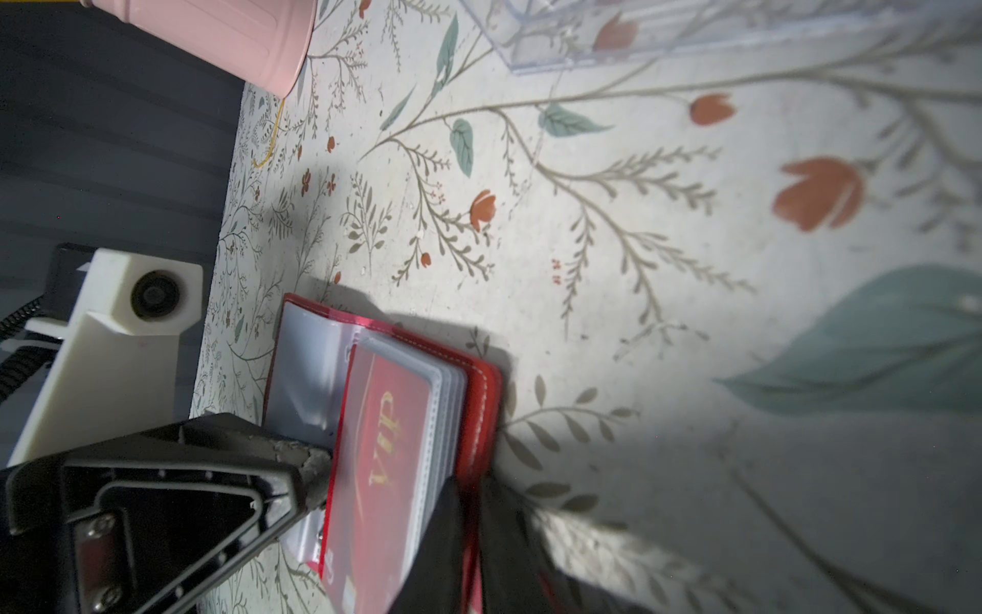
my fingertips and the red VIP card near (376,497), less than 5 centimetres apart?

yes

